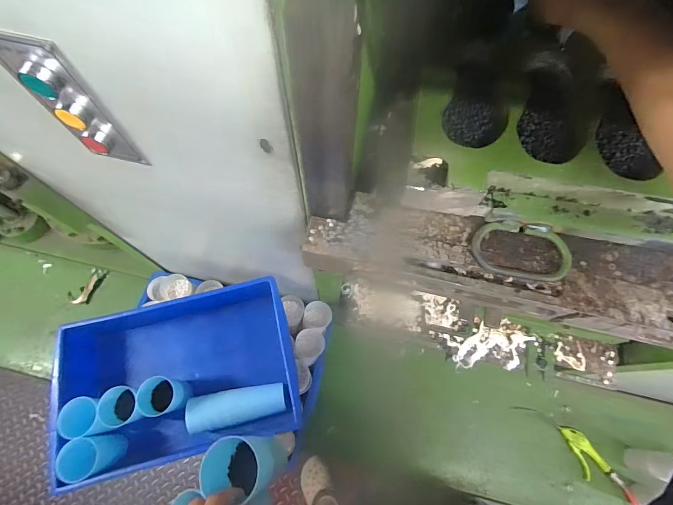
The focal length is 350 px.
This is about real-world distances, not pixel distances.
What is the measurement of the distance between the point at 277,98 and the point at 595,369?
784 mm

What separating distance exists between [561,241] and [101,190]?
2.141 ft

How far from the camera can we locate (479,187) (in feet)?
1.148

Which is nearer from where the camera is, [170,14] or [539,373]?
[170,14]

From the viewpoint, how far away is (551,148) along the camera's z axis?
1.285ft

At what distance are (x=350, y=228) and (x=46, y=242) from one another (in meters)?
1.138

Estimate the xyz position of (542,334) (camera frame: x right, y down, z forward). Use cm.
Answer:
(41.0, 16.3, 69.2)

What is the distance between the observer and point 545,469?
2.888 feet

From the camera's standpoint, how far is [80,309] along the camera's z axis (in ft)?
3.370

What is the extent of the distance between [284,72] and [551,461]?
1095mm

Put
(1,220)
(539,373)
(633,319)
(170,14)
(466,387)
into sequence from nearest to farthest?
(633,319) < (170,14) < (539,373) < (466,387) < (1,220)

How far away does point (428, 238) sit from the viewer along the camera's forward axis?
0.389 metres

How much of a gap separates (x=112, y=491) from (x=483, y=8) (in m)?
1.765

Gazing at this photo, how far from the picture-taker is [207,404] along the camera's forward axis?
64.6 cm

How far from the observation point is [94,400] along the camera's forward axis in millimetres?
626

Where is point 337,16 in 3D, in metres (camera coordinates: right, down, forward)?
(0.000, -0.127, 0.187)

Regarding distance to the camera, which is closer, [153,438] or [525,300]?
[525,300]

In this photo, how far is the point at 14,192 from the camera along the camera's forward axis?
0.503m

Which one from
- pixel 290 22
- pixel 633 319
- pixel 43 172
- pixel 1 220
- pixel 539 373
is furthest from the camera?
pixel 1 220

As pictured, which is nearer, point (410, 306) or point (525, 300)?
point (525, 300)

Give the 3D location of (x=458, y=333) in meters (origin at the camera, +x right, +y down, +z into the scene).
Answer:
(0.246, 0.163, 0.699)

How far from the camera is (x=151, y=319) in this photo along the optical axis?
2.258ft

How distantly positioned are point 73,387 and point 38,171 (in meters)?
0.396
